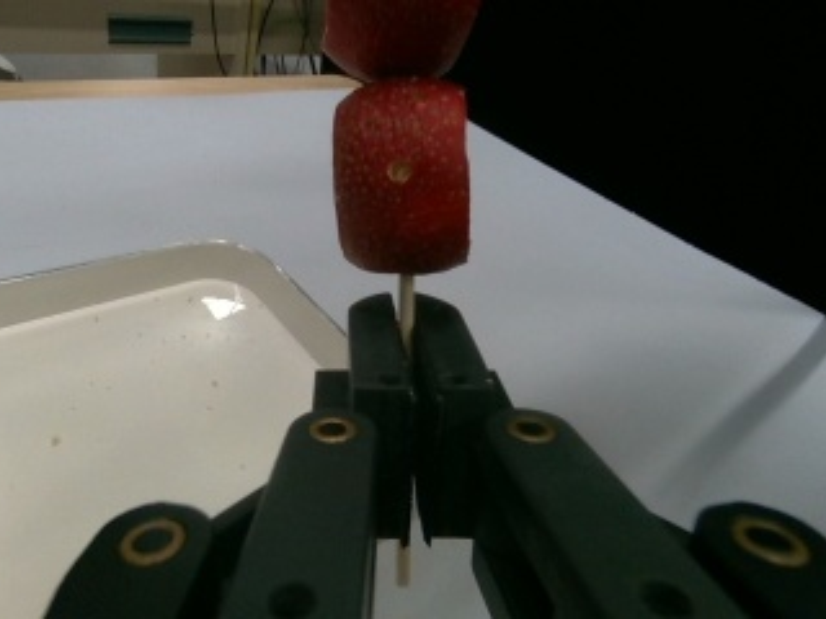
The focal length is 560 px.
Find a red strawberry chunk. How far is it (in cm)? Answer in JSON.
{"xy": [398, 122], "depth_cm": 7.8}
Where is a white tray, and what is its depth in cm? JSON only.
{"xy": [96, 388], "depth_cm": 20.4}
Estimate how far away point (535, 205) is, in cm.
41.9
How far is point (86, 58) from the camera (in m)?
1.617
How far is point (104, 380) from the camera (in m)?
0.207
